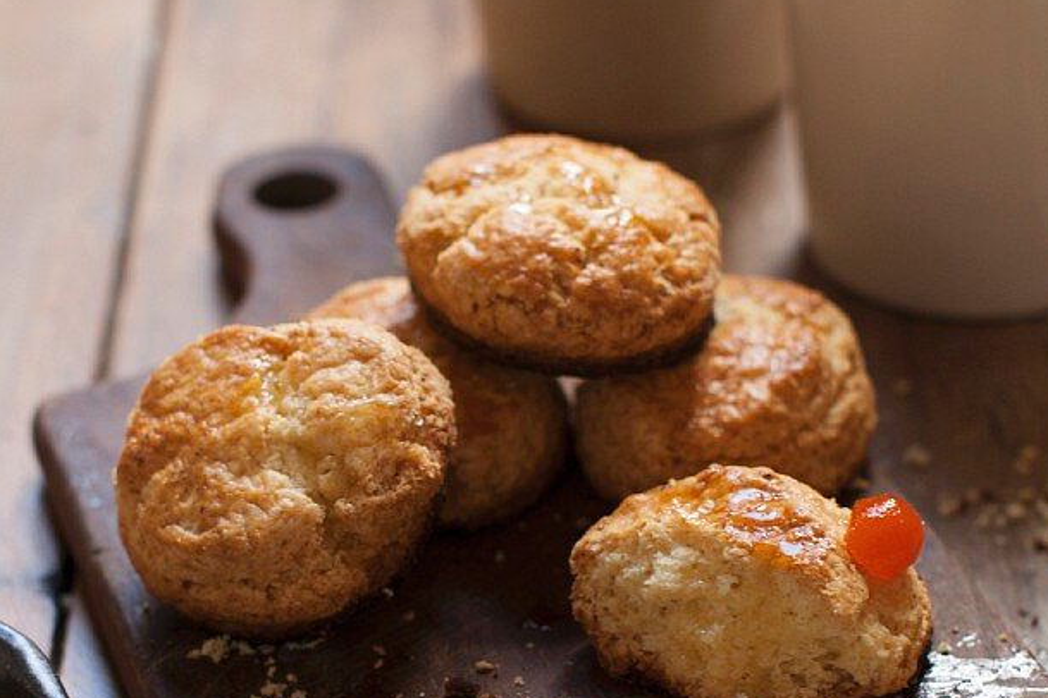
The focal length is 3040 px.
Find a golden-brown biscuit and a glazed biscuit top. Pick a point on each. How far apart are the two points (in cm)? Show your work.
Golden-brown biscuit: at (745, 602), depth ~ 55.9 cm
Glazed biscuit top: at (561, 250), depth ~ 59.7 cm
Gap in the image plane ~ 7.6 cm
Depth gap = 59.7 - 55.9 = 3.8 cm
Straight-line distance = sqrt(gap in the image plane**2 + depth gap**2) = sqrt(7.6**2 + 3.8**2) = 8.5 cm
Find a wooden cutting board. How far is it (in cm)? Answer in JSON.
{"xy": [498, 678], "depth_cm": 57.9}
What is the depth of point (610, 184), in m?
0.62
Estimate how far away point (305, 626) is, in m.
0.59
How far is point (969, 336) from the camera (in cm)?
70.9
